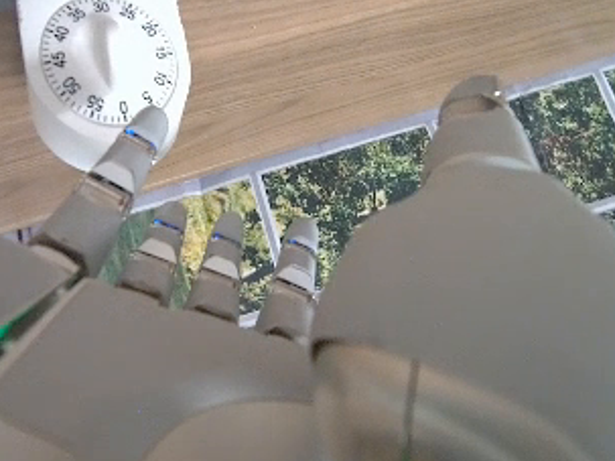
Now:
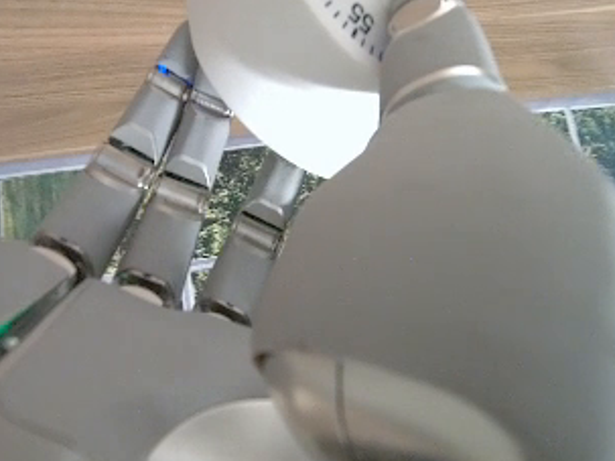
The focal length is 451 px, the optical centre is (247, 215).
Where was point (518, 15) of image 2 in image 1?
out of view
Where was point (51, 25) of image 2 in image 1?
hidden
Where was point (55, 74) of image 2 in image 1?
hidden
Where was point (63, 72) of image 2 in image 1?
hidden
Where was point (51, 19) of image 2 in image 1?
hidden
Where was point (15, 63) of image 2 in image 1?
hidden
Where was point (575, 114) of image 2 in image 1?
out of view
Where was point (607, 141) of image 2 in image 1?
out of view
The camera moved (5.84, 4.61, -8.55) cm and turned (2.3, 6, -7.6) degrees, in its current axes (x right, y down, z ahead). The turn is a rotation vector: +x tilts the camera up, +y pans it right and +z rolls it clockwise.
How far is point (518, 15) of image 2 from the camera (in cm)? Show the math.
In image 1: out of view, so can't triangulate
Estimated depth ≈ 47.6 cm
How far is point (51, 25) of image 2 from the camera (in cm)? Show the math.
In image 1: hidden, so can't triangulate
Estimated depth ≈ 36.8 cm
